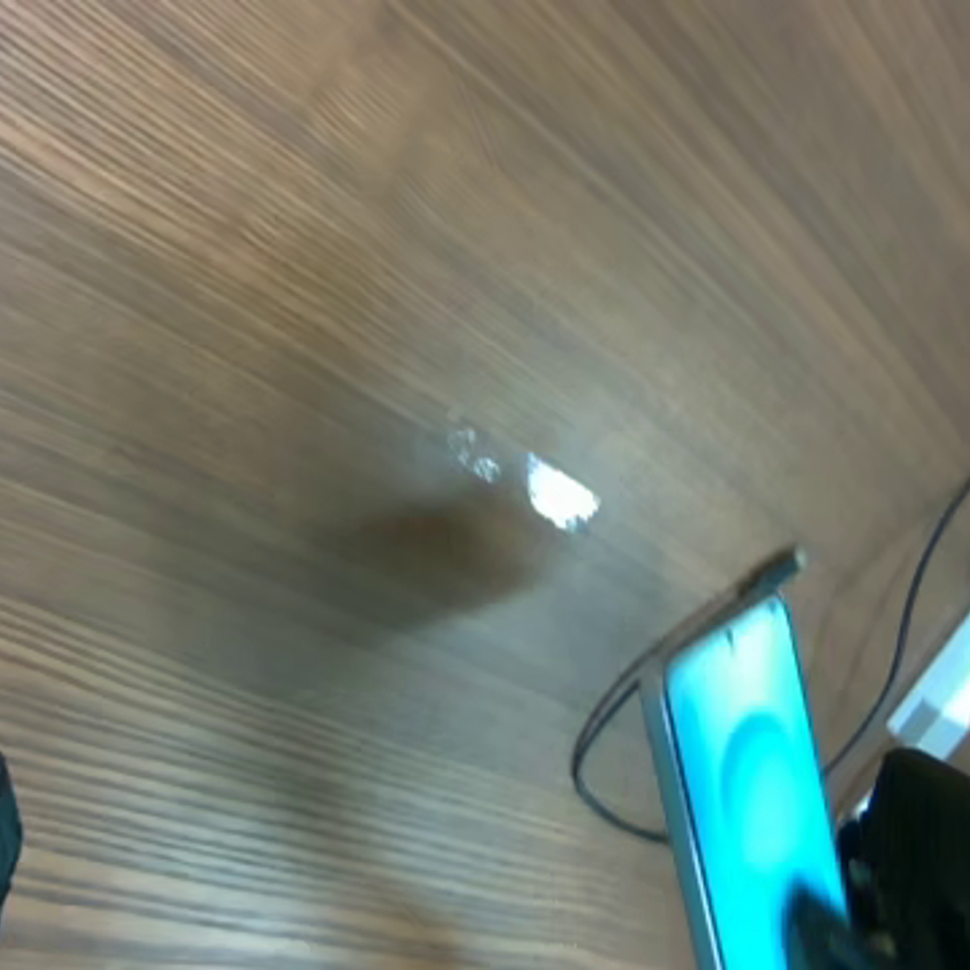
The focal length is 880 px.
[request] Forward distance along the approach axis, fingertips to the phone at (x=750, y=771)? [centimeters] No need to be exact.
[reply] 10 centimeters.
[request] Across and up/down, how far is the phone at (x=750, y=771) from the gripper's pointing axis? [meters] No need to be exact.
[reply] 0.08 meters to the right and 0.10 meters down.
